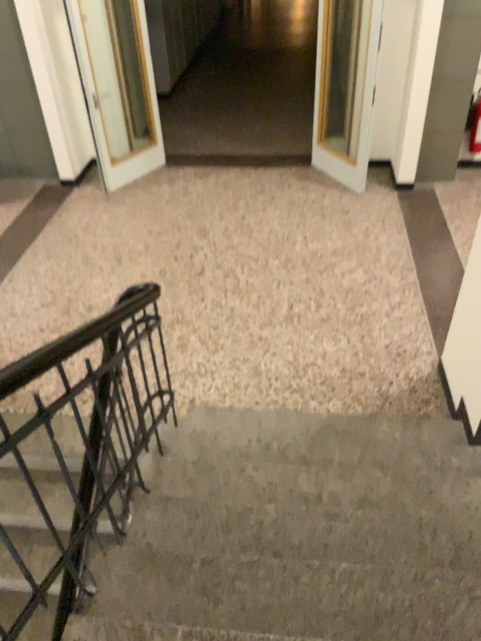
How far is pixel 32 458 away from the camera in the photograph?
10.8 feet

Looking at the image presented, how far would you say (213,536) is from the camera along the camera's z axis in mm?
2061

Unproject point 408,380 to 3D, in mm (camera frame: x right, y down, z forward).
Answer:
(1106, 438, 3535)

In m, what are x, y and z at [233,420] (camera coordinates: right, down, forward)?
(-0.04, 0.61, 3.10)

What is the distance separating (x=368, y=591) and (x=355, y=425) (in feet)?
4.34

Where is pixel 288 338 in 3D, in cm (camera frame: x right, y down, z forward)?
(36, 18, 395)

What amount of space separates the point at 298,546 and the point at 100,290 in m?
3.01

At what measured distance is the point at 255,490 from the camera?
2393 millimetres

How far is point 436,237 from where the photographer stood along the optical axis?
4988 mm

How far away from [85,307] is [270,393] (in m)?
1.74

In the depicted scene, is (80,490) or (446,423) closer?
(80,490)

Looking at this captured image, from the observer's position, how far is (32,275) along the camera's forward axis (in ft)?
15.4

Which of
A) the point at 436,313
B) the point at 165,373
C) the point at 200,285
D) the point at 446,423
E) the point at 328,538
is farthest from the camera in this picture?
the point at 200,285

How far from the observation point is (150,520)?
217cm

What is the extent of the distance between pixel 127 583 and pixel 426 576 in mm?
1008

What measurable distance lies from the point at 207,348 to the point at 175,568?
6.98 feet

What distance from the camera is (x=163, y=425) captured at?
2982 mm

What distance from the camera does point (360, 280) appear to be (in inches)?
176

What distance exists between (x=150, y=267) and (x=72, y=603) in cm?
328

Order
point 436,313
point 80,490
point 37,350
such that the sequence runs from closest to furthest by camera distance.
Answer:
1. point 37,350
2. point 80,490
3. point 436,313

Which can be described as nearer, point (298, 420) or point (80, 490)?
point (80, 490)

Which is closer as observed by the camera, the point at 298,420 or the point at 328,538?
the point at 328,538

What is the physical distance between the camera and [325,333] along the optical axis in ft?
13.0
